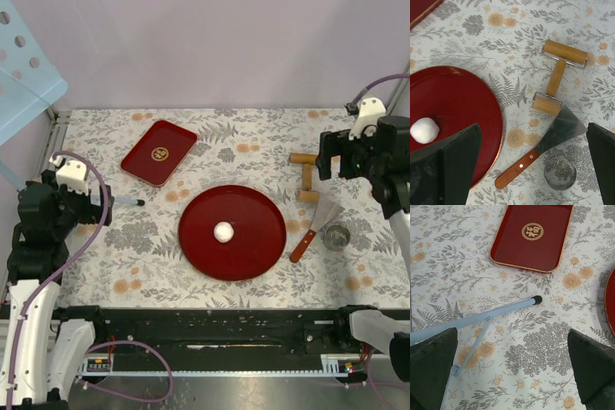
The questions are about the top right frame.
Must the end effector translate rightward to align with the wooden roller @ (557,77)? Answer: yes
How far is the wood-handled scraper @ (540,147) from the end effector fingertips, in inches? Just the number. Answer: 11.2
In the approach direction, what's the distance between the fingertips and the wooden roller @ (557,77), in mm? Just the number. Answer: 243
